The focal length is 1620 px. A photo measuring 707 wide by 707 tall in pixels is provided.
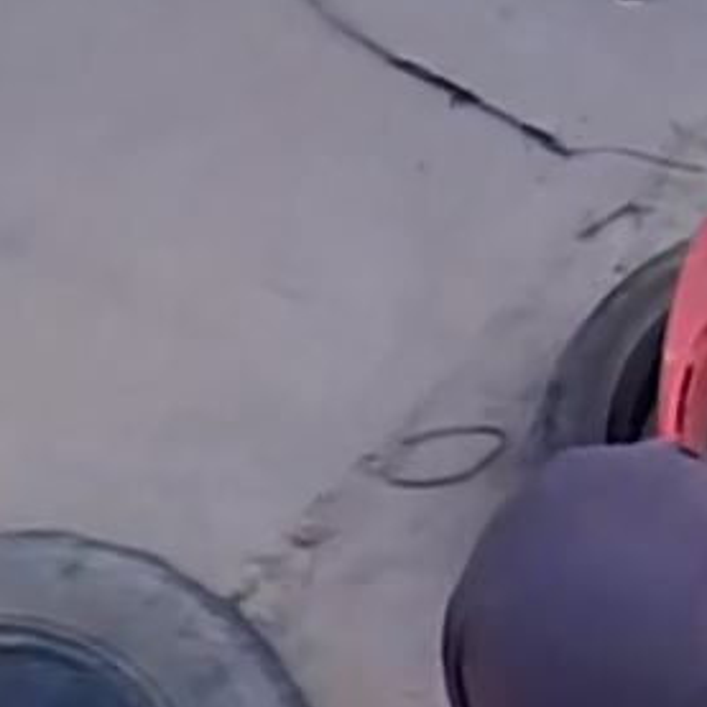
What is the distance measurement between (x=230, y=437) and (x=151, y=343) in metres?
0.084

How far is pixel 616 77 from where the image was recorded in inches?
46.07

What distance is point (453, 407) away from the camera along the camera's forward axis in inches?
40.63

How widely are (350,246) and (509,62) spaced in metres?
0.191

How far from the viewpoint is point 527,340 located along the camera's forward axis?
1085 mm

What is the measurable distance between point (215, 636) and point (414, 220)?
14.62 inches

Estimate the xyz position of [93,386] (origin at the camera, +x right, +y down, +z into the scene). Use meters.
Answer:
(-0.170, 0.021, 1.087)

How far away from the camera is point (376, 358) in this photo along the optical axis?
42.72 inches

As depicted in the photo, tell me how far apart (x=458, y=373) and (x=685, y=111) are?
25.8cm

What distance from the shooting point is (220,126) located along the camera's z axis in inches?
48.37

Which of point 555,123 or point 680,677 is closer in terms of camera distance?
point 680,677

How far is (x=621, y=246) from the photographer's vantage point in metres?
1.085

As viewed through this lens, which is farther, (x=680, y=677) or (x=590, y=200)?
(x=590, y=200)

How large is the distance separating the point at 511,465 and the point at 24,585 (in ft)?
0.994

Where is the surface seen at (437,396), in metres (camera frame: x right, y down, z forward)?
(0.054, 0.028, 1.034)

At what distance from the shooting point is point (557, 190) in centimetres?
112.8

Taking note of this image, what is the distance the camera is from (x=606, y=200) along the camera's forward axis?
1.112m

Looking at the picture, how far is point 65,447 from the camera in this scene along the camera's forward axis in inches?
42.68

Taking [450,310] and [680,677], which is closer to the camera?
[680,677]

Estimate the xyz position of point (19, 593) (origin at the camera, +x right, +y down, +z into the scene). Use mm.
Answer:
(-182, 131, 914)

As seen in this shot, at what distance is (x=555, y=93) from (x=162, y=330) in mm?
333
